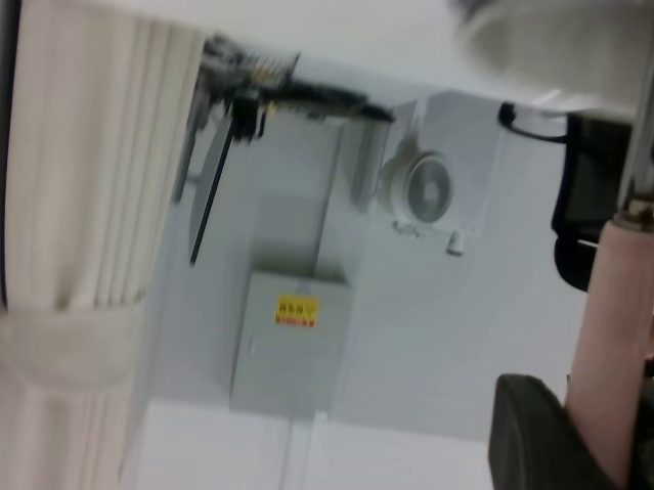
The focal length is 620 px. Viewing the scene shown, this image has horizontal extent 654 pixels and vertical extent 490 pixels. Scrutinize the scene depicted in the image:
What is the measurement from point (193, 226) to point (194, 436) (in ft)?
5.944

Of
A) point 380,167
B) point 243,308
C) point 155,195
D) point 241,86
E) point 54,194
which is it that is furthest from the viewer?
point 243,308

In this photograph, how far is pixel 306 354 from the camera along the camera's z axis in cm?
304.6

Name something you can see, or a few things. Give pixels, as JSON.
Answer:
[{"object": "pink handle", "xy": [615, 338]}]

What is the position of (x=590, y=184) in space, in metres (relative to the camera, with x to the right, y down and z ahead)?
(0.977, -0.225, 2.343)

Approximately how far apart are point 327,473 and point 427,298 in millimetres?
1033

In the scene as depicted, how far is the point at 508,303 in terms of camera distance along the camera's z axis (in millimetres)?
3102

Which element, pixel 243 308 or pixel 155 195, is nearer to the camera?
pixel 155 195

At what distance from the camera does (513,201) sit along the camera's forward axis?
301.5cm

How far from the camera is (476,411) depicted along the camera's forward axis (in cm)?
317.5

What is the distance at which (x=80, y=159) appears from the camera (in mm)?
647

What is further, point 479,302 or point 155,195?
point 479,302

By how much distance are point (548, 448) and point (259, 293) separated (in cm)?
292.6

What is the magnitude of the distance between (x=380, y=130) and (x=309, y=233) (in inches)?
23.85

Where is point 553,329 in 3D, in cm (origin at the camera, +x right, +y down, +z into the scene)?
(112.9, 42.6, 313.7)

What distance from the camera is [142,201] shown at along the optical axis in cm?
71.5

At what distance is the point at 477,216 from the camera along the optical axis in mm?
2847

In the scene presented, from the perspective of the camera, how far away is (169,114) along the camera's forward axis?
0.695 meters
